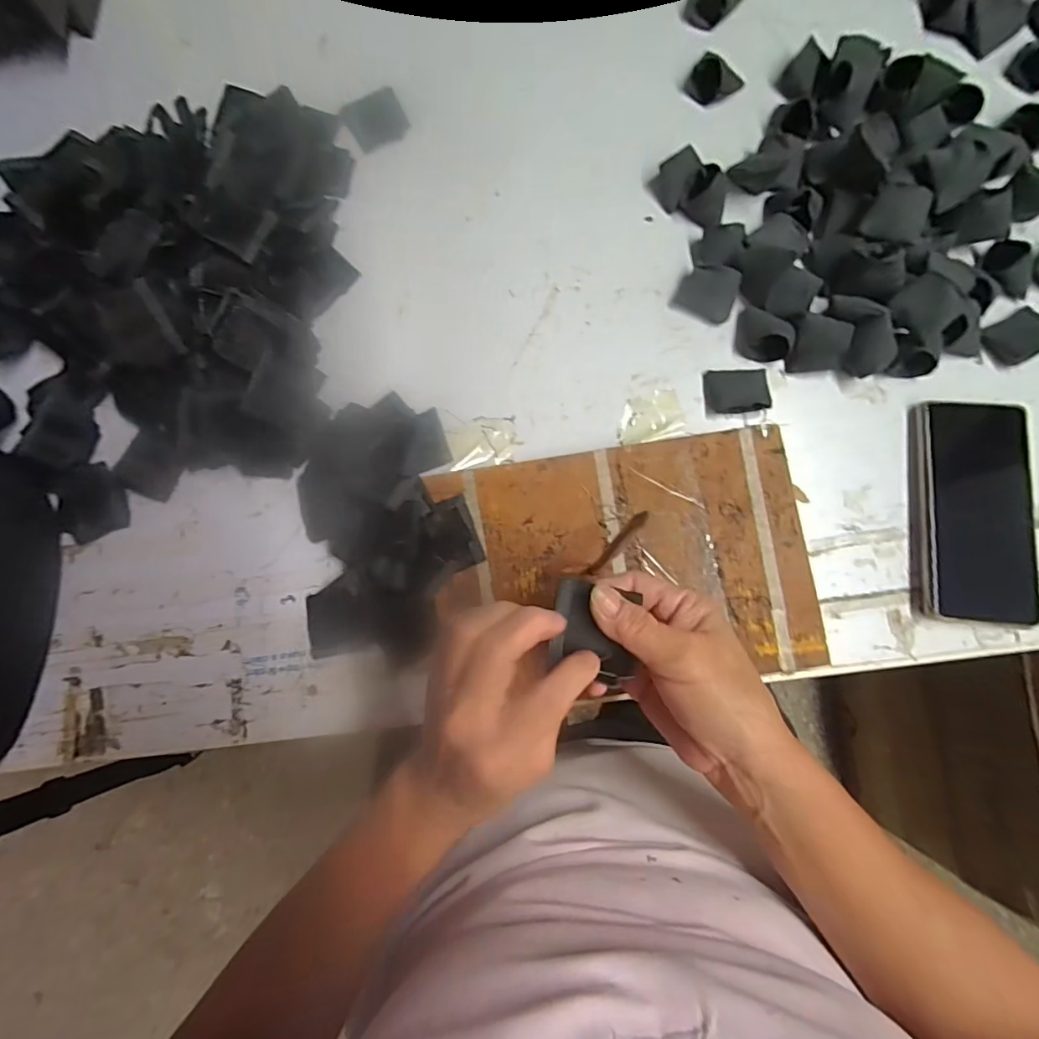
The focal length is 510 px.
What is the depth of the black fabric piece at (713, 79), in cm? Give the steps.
Edges: (690, 99), (728, 64)
Actual size: about 4.3 cm
Size in the image = sqrt((728 - 690)^2 + (99 - 64)^2) = 52 px
Depth = focal length * actual size / size in the image = 510 * 4.3 / 52 = 42.2 cm
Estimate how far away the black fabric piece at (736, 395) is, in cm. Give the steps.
Edges: (702, 393), (769, 391)
Actual size: about 5.2 cm
Size in the image = sqrt((769 - 702)^2 + (393 - 391)^2) = 67 px
Depth = focal length * actual size / size in the image = 510 * 5.2 / 67 = 39.6 cm
